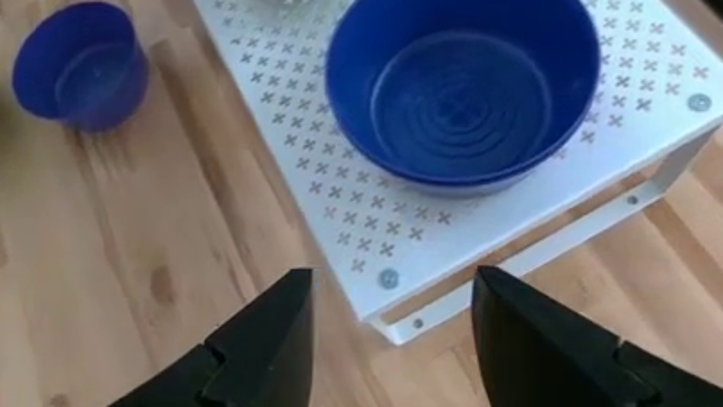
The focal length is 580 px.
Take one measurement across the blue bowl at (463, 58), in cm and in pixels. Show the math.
Actual size ≈ 11.8 cm
Edge pixels: (327, 72), (598, 72)
Size in pixels = 598 − 327 = 271 px
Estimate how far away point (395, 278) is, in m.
0.275
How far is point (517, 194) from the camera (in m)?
0.278
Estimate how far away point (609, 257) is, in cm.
39.0
